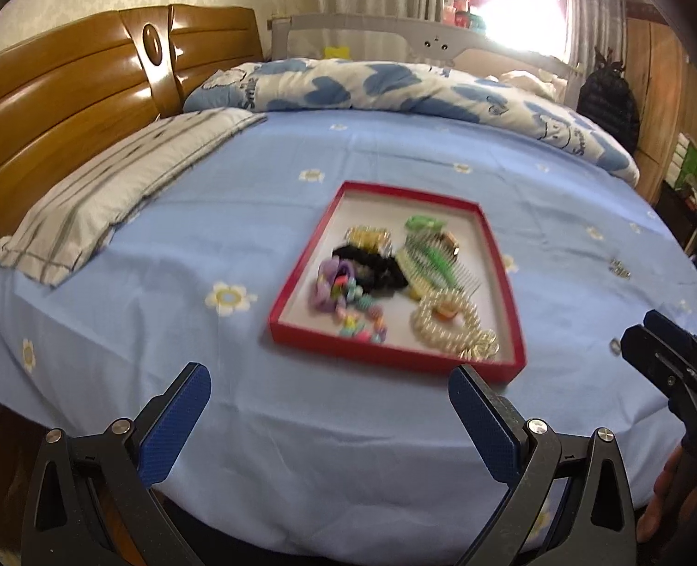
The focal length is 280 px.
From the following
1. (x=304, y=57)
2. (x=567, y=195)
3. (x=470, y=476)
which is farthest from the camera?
(x=304, y=57)

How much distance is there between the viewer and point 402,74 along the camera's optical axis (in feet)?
2.61

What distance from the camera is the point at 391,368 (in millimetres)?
216

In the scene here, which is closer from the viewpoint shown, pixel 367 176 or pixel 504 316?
pixel 504 316

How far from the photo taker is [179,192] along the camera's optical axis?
0.43m

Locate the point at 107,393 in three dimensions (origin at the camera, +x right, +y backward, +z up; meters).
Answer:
(-0.211, -0.170, -0.099)

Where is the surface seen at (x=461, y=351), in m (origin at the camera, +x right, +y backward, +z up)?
(0.098, -0.226, -0.058)

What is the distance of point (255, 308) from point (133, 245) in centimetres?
24.3

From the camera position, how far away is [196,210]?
1.282ft

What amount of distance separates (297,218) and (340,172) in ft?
0.55

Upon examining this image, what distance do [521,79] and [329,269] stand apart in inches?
74.70

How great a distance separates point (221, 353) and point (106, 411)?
12.6 centimetres

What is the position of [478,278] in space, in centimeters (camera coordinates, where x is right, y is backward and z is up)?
(15.1, -30.6, 0.6)

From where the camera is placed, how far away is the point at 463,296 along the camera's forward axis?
9.81 inches

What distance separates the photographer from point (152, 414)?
0.210 feet

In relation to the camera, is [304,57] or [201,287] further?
[304,57]

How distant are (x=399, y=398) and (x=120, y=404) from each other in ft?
0.77

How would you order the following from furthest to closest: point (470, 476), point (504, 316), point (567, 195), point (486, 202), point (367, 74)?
1. point (367, 74)
2. point (567, 195)
3. point (486, 202)
4. point (504, 316)
5. point (470, 476)

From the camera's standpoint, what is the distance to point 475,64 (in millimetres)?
1199

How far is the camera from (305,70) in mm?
807

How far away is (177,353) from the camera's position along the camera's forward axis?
8.27 inches

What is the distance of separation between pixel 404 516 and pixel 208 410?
0.16 metres

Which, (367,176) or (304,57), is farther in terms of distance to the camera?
(304,57)
